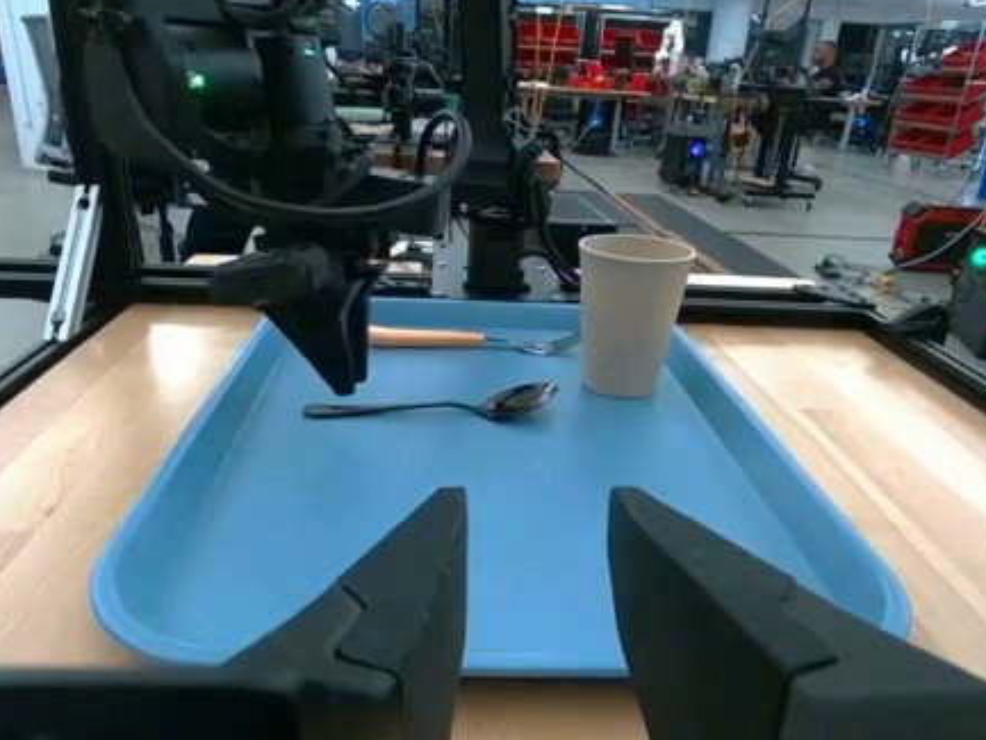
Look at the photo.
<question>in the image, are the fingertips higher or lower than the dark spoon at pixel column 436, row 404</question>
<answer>lower</answer>
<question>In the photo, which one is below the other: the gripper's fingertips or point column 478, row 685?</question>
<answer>point column 478, row 685</answer>
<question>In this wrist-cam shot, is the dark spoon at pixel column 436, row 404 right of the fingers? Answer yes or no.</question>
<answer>no</answer>
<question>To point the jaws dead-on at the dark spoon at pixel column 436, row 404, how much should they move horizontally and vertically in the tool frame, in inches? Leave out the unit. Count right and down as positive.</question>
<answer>(-1.3, 5.1)</answer>
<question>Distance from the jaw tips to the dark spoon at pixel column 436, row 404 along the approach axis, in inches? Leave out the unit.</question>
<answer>15.0</answer>
